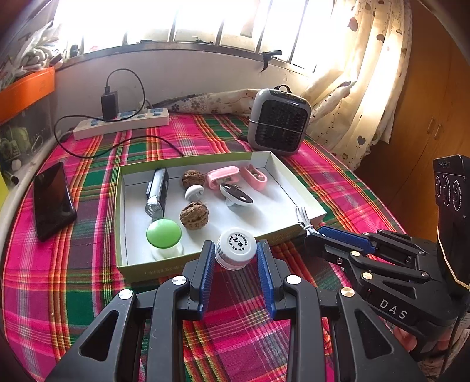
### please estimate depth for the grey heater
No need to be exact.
0.32 m, roughly.

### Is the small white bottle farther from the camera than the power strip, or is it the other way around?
The more distant is the power strip.

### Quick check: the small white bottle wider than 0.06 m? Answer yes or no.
no

